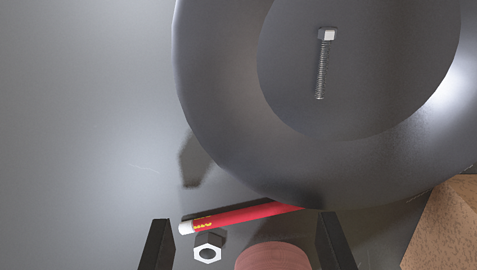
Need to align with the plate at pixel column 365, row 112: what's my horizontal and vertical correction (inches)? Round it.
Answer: 2 inches to the right and 2 inches up.
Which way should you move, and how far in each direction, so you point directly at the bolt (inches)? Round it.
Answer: Jog 1 inch to the right and 3 inches up.
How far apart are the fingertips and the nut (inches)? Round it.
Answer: Roughly 2 inches.
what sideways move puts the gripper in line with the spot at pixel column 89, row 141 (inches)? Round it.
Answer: Best guess: 3 inches to the left.
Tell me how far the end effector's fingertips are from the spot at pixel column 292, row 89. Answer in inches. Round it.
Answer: 3 inches.
